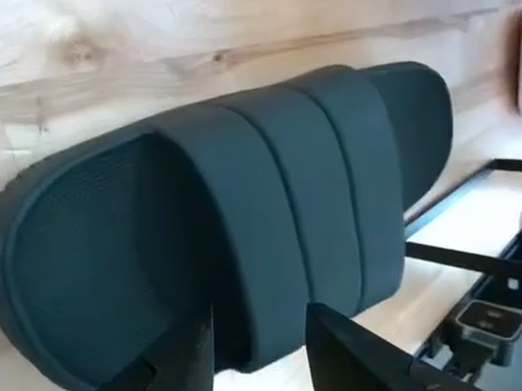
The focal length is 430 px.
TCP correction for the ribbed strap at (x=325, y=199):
Right by 22 millimeters, then up by 22 millimeters
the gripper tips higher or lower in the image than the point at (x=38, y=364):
Higher
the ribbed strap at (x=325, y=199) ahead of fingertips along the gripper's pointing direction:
34 millimeters
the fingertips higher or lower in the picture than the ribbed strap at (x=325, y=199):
Lower
